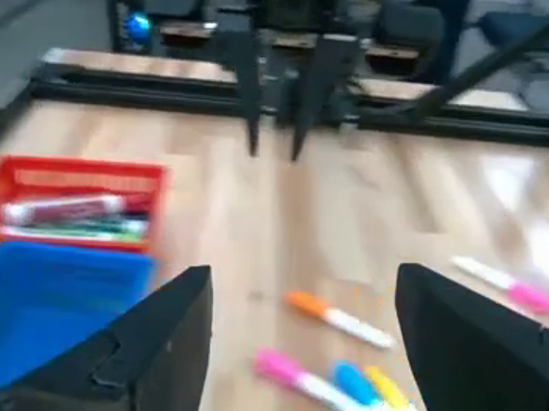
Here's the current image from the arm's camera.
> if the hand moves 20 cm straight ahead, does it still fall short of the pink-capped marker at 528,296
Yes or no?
yes
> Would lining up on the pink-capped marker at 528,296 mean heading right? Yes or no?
yes
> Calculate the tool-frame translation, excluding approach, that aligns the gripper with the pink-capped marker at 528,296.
right 21.8 cm; down 16.9 cm
